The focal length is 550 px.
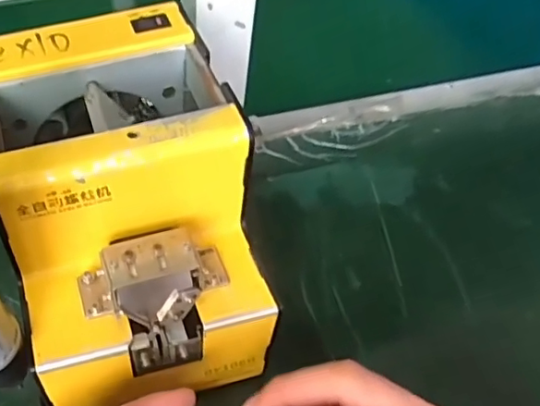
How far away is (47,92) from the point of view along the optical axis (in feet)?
0.953

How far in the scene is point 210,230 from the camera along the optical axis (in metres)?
0.298

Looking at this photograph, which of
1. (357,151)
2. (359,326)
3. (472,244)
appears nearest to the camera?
(359,326)

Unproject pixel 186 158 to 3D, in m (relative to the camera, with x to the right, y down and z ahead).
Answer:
(-0.039, -0.021, 0.258)

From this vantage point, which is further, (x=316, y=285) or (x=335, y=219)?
(x=335, y=219)

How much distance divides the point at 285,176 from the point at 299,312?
12.3 centimetres

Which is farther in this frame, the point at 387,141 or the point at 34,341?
the point at 387,141

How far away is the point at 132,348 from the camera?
0.257 meters

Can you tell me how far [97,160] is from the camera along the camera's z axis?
0.788ft

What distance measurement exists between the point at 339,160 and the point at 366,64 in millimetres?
684

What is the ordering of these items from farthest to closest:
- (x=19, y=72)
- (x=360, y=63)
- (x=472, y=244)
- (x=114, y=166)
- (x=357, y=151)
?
(x=360, y=63) → (x=357, y=151) → (x=472, y=244) → (x=19, y=72) → (x=114, y=166)

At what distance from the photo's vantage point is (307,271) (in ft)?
1.272

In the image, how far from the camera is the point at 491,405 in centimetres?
34.6

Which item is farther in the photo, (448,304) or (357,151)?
(357,151)

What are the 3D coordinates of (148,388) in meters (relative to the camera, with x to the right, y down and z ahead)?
(-0.066, 0.102, 0.292)

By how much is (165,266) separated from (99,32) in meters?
0.141

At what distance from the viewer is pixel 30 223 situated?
0.244 meters

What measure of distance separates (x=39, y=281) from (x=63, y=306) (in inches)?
0.83

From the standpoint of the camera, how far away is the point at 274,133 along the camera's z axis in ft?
1.554

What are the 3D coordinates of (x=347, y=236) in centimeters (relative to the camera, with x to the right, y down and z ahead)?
(5.1, 2.4, 41.4)

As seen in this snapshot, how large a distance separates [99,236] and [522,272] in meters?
0.277

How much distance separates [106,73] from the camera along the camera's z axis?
0.303 meters

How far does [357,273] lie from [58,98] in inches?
8.92
